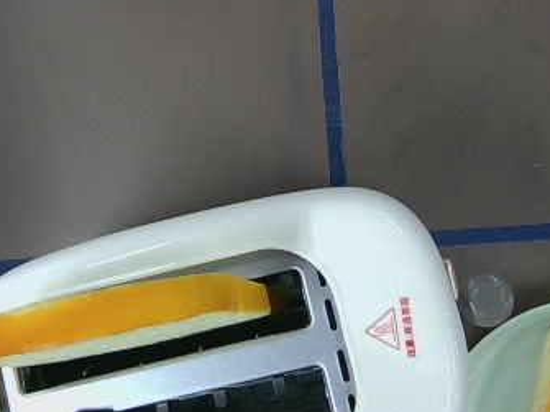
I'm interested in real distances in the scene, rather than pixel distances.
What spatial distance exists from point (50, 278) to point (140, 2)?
218 mm

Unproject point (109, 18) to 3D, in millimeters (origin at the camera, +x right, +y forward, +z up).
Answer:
(-107, 486, 121)

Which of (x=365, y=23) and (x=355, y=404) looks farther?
(x=365, y=23)

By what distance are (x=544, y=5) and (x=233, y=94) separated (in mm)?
206

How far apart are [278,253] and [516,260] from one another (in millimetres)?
218

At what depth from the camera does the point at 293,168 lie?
0.489m

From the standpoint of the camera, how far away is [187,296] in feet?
0.860

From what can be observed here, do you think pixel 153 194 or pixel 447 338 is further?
pixel 153 194

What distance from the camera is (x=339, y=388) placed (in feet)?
1.088

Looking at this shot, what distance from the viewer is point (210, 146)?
0.490 metres

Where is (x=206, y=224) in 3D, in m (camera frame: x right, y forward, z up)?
(-0.030, 0.331, -0.008)

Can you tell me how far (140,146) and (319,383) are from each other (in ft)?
0.699

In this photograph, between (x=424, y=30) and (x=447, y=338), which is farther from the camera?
(x=424, y=30)

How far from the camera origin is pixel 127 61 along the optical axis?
19.21 inches

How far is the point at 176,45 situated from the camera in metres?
0.485

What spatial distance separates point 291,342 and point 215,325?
3.3cm

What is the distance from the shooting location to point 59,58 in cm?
49.0

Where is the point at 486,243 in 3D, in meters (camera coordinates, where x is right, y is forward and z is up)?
(0.136, 0.487, -0.024)

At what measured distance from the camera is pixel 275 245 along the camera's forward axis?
1.075ft

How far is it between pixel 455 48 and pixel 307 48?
0.095m

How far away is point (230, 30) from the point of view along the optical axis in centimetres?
48.3
